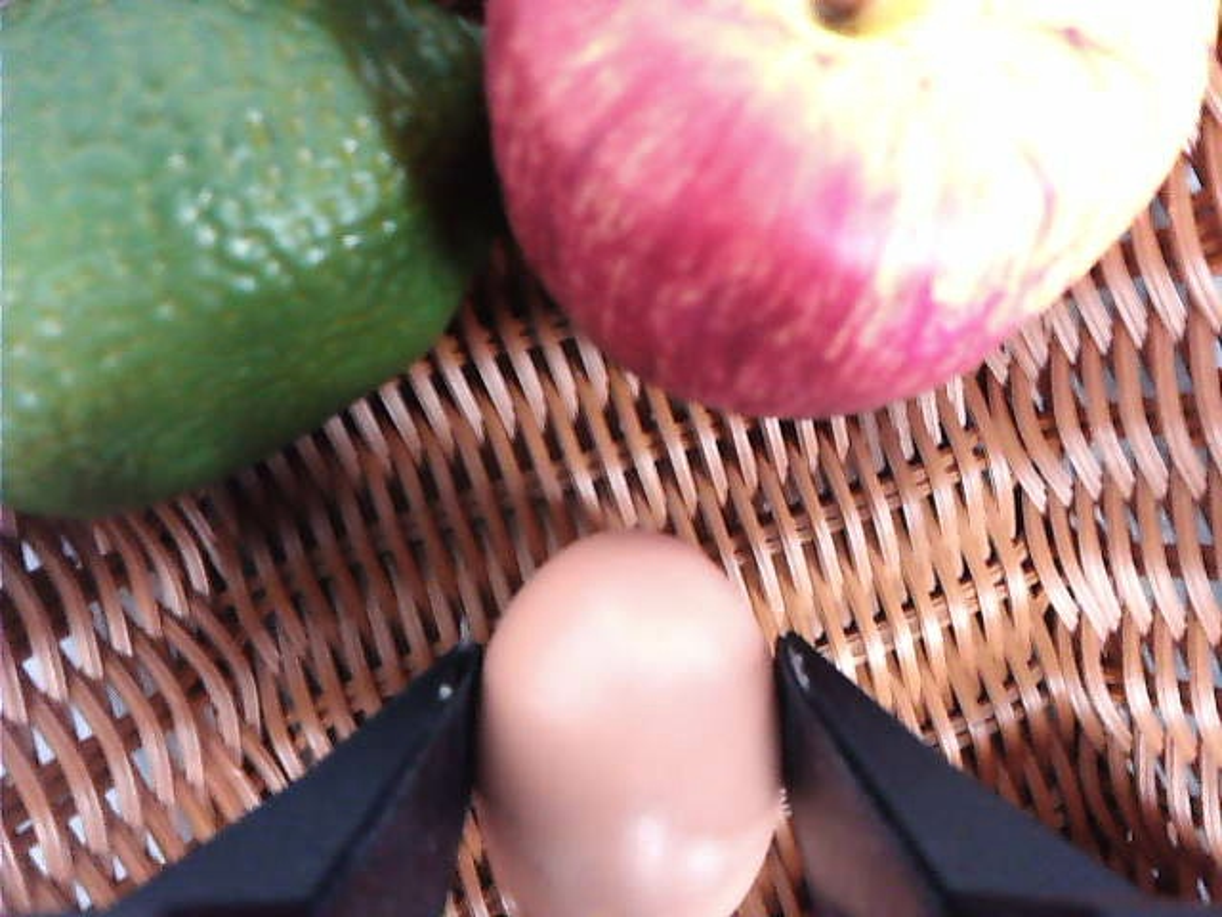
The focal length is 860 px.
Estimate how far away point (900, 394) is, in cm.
8.9
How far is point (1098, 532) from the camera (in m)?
0.135
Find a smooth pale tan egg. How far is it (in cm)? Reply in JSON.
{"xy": [629, 734], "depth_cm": 10.7}
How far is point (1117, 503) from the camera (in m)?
0.129
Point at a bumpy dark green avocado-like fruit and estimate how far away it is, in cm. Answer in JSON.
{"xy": [193, 230], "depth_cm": 8.6}
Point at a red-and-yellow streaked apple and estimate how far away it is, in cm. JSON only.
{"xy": [841, 191], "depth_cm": 6.9}
